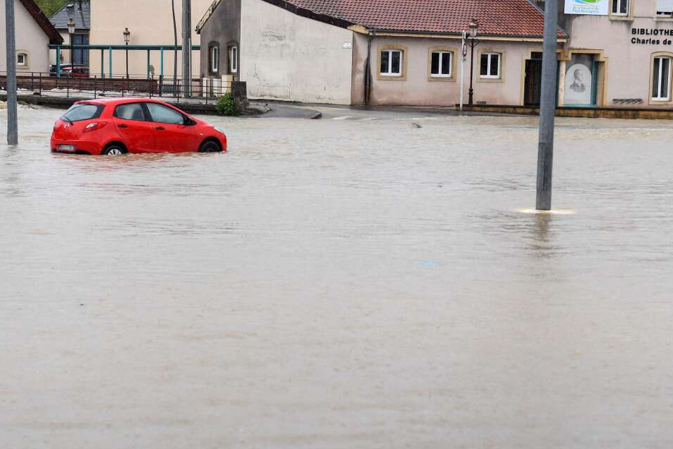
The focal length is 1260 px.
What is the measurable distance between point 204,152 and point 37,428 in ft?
65.9

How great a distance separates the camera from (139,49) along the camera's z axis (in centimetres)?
6673

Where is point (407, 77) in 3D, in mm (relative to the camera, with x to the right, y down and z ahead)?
(2873, -5959, 50854)

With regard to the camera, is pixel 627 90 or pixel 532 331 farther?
pixel 627 90

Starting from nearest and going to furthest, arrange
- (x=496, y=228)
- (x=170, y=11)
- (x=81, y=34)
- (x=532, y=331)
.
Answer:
(x=532, y=331)
(x=496, y=228)
(x=170, y=11)
(x=81, y=34)

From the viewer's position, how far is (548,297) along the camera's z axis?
9.46m

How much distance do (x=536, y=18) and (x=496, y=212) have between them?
3866 cm

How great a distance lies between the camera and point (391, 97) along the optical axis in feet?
166

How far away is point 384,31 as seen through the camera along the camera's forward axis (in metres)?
50.0

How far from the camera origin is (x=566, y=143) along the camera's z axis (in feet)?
106

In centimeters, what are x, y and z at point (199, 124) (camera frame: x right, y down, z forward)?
(-278, -203, 2566)

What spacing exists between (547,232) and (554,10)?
343 centimetres

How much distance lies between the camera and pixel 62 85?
5398 centimetres

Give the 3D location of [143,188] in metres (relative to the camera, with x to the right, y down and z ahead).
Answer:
(-2.76, -0.52, 18.08)

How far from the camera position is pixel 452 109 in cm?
5022

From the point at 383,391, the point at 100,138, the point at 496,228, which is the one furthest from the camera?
the point at 100,138

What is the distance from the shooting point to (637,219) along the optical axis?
15.1 metres

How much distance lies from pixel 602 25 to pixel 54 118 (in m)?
24.1

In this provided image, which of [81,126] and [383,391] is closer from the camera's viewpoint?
[383,391]

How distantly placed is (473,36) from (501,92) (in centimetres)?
293

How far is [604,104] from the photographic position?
52.7 metres

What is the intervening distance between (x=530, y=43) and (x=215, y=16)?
45.0 ft

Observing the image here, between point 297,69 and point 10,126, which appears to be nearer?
point 10,126
